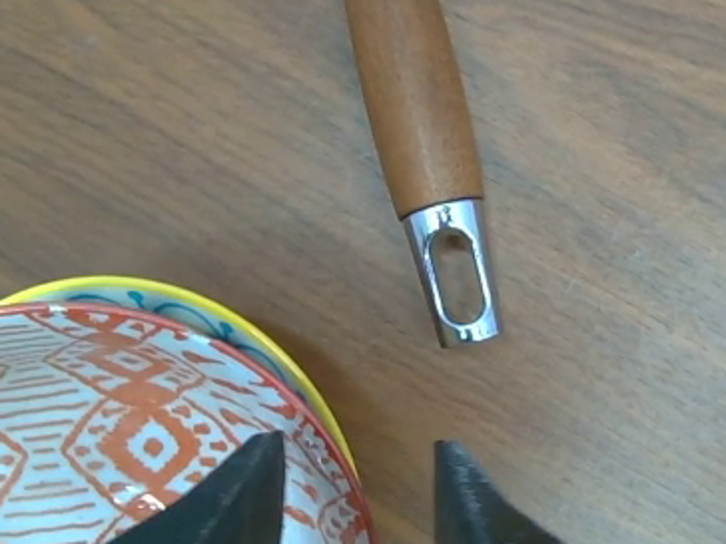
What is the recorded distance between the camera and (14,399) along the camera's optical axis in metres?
0.156

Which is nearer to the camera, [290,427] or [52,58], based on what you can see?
[290,427]

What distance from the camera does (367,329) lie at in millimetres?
219

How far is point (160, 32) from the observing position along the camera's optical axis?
0.756 ft

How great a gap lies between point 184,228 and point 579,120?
0.377ft

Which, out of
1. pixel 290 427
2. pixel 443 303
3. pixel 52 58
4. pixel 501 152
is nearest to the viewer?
pixel 290 427

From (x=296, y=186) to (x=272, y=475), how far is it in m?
0.112

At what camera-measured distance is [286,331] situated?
8.79 inches

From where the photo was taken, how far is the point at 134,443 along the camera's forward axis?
166 mm

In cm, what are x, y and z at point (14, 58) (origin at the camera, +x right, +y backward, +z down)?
(-10.2, -23.8, -6.2)

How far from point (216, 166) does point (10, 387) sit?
94 mm

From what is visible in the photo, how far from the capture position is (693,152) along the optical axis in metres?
0.206

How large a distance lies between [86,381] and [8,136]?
112mm

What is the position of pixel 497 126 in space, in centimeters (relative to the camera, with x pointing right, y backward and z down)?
(3.7, -21.5, -4.0)

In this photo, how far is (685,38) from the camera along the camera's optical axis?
0.207 meters

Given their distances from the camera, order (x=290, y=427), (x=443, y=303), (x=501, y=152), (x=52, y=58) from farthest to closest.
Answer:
(x=52, y=58)
(x=501, y=152)
(x=443, y=303)
(x=290, y=427)

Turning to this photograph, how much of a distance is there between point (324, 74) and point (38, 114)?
86 mm

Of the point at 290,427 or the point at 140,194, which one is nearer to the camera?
the point at 290,427

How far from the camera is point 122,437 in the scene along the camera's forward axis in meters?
0.165

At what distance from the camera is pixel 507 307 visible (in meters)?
0.213

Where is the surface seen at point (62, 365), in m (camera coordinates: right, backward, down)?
(-0.059, -0.154, 0.019)

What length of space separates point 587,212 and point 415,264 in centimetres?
4.9
